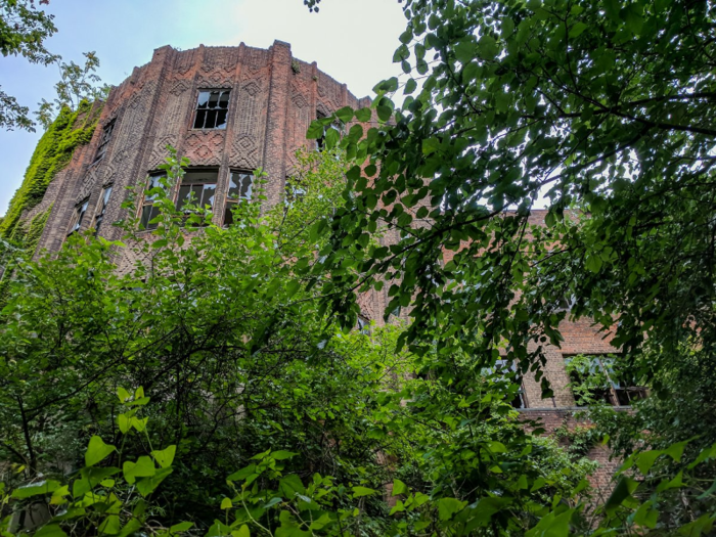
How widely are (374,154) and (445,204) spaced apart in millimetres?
604

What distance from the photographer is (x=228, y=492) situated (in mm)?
6172

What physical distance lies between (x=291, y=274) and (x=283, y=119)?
906 cm

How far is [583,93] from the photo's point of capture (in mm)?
2760

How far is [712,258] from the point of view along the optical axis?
135 inches

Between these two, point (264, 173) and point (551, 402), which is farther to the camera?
point (551, 402)

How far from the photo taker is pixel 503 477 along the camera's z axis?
8.52 feet

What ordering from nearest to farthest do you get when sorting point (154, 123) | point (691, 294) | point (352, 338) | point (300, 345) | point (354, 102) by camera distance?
point (691, 294) → point (300, 345) → point (352, 338) → point (154, 123) → point (354, 102)

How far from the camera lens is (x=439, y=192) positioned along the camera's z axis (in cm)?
271

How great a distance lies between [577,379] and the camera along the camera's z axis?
1538cm

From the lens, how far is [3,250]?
5.36m

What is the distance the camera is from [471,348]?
367cm

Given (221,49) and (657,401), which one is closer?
(657,401)

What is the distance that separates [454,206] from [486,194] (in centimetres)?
25

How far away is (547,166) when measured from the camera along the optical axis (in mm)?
2588

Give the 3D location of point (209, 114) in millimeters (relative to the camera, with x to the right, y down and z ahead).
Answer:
(-5457, -5663, 15016)

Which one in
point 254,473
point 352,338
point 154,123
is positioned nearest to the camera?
point 254,473

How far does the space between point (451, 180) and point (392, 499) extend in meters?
11.0

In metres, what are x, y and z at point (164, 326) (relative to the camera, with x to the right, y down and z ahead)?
(-2.46, 0.74, 5.21)

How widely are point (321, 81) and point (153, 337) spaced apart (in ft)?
48.5

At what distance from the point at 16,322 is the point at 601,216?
7080 millimetres

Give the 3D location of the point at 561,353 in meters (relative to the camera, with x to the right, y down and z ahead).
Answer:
(8.06, 3.37, 16.25)

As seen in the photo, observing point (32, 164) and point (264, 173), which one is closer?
point (264, 173)
